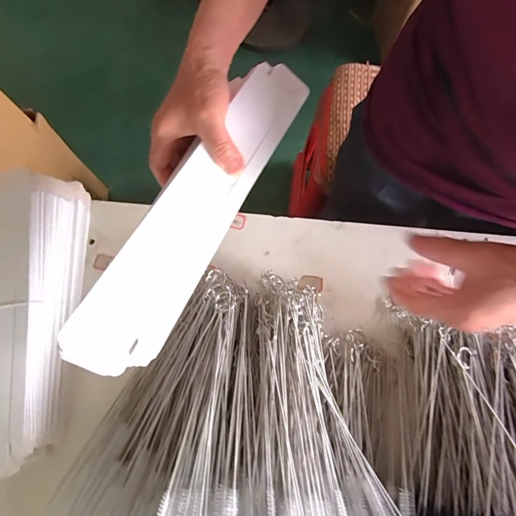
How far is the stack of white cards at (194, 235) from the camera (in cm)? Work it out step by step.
Edge pixels: (295, 74), (89, 371)
Physical span ~ 35.3 cm
Span in pixels = sqrt((295 - 89)**2 + (371 - 74)**2) = 361 px
Focal length ~ 330 px
Depth = focal length * physical span / span in pixels = 330 * 35.3 / 361 = 32.3 cm
